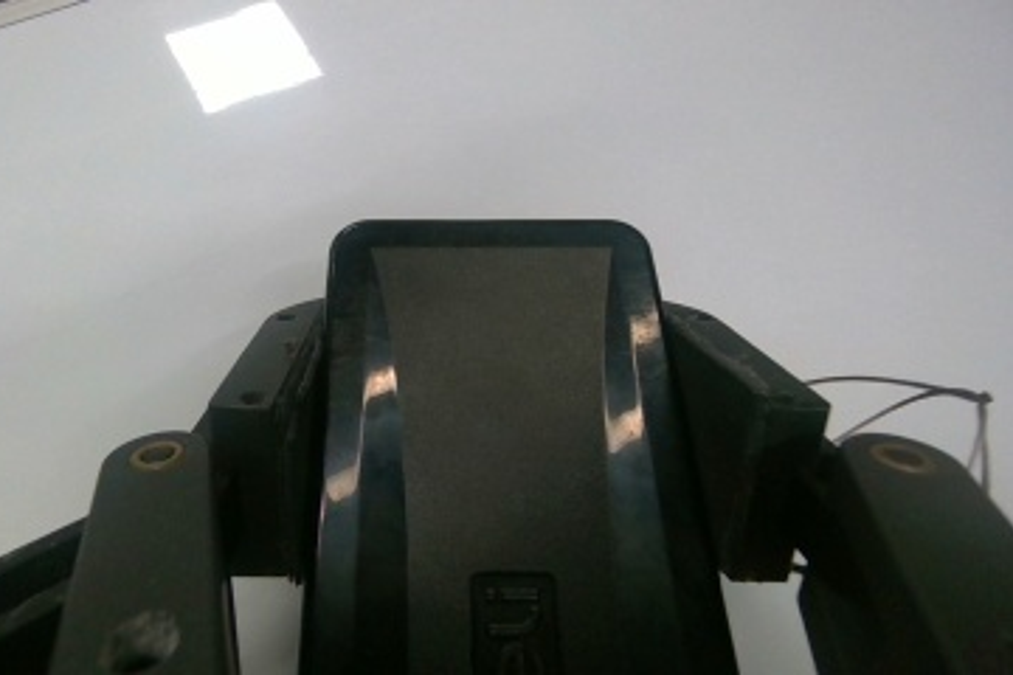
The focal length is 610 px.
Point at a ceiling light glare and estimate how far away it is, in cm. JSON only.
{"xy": [243, 52], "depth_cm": 18.1}
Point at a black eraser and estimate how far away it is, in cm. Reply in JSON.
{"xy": [502, 465], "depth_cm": 8.0}
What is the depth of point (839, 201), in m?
0.160
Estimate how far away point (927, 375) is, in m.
0.138
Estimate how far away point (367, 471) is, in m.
0.080
